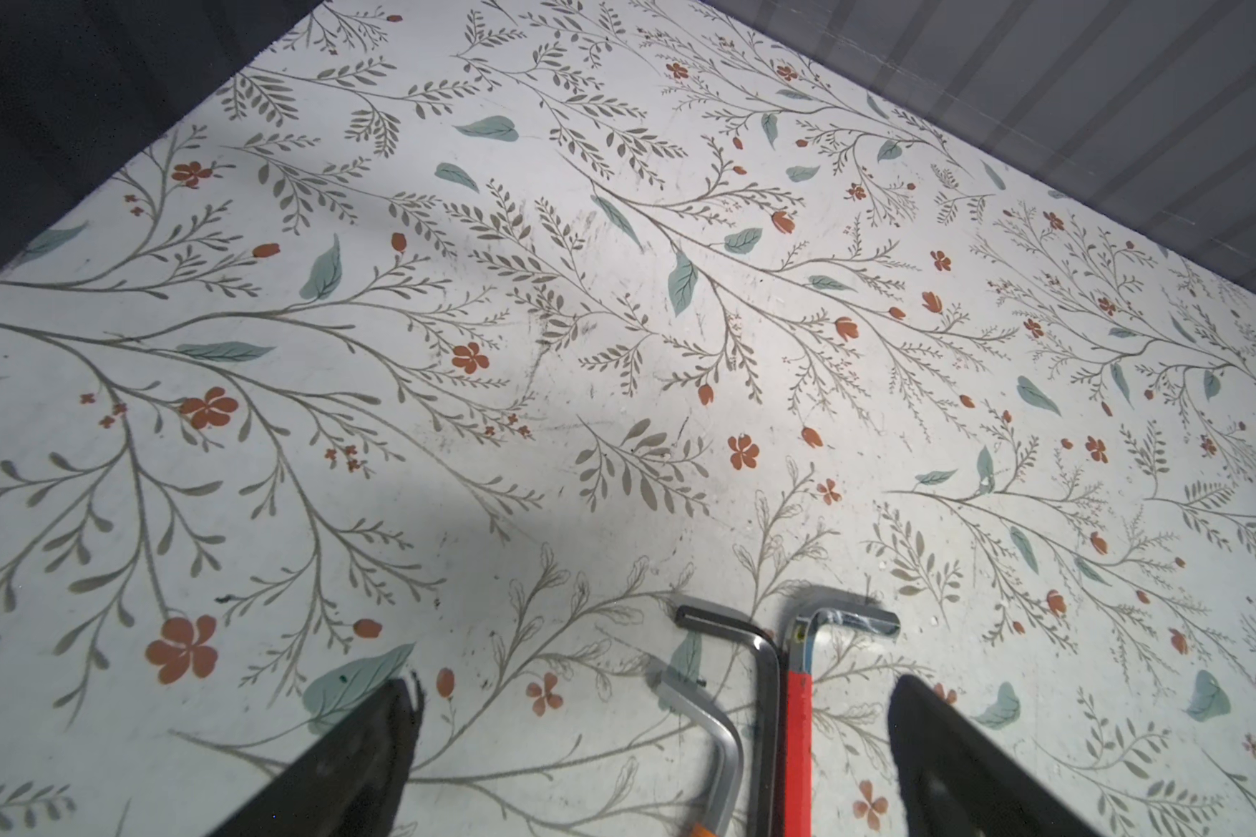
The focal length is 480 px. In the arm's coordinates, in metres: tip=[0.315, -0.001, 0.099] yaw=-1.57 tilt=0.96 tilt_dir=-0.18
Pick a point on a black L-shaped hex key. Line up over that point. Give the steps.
Black L-shaped hex key: at (703, 618)
Where the gripper would land: (584, 701)
Error right in the picture ≈ 0.043 m
Error up in the picture ≈ 0.026 m
Picture right, in the arm's axes = (cos(yaw), sin(yaw)) = (cos(-1.57), sin(-1.57)) = (0.001, -1.000)
Picture up, in the arm's axes = (-sin(yaw), cos(yaw)) = (1.000, 0.001)
Move = error right × picture right + error up × picture up = 0.043 × (0.001, -1.000) + 0.026 × (1.000, 0.001) = (0.026, -0.043) m
Target = tip + move = (0.315, -0.001) + (0.026, -0.043) = (0.341, -0.044) m
Length of the move = √(0.026² + (-0.043)²) = 0.050 m
Lined up before moving (within 0.02 m)? 0.050 ≥ 0.02, so no
